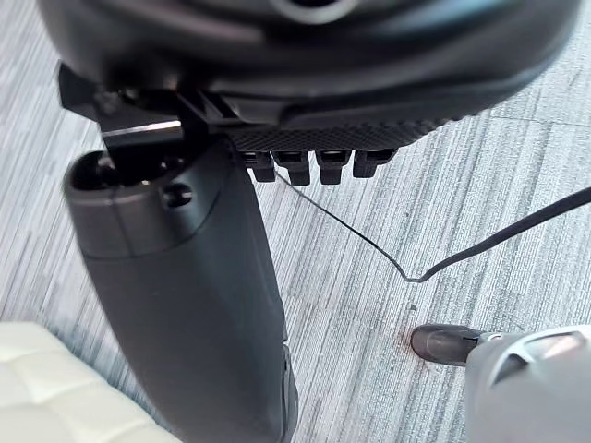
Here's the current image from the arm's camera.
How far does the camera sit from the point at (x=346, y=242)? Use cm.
61.1
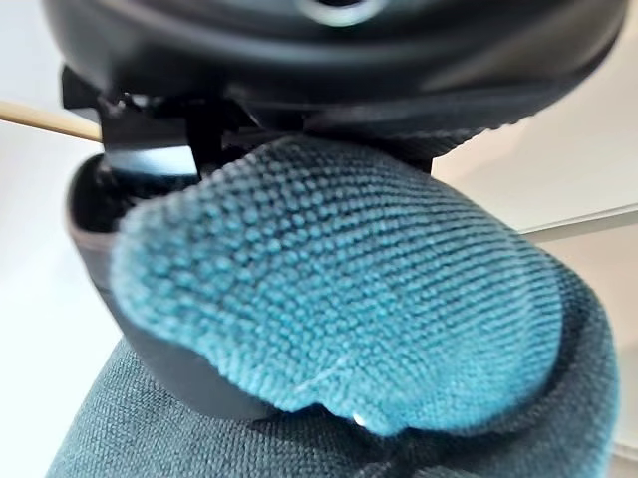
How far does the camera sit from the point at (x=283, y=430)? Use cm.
7.2
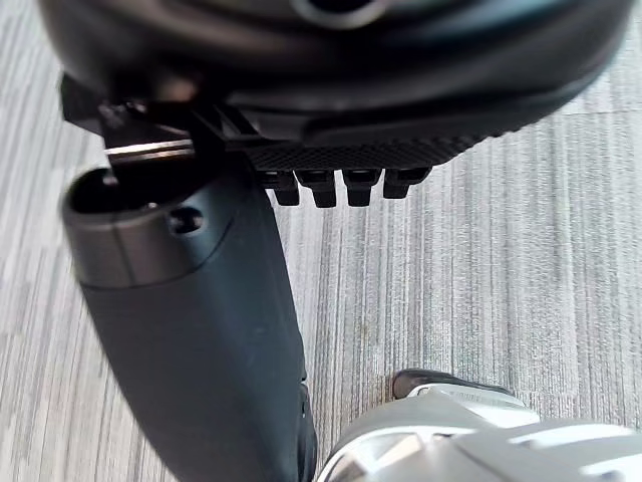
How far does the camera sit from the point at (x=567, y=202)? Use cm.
49.2
